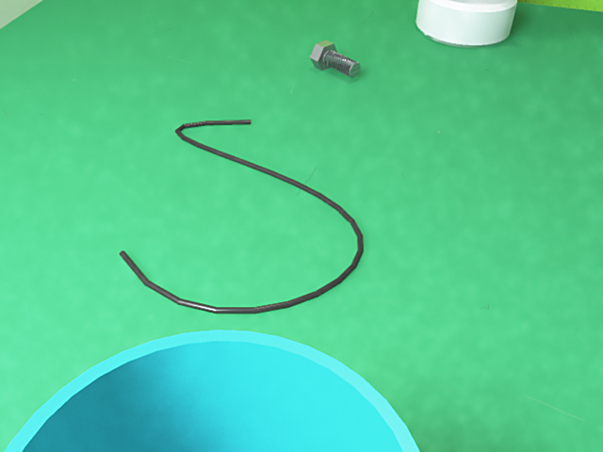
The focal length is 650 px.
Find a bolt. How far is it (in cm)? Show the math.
Location: (334, 60)
Endpoints: (313, 50), (358, 72)
Apparent size = √((358 - 313)² + (72 - 50)²) = 50 px
True size ≈ 3.8 cm
Distance from the camera = focal length · true size / apparent size = 650 · 3.8 / 50 = 49.4 cm
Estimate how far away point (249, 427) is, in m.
0.168
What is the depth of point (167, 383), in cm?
15.3
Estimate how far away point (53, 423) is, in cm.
13.3
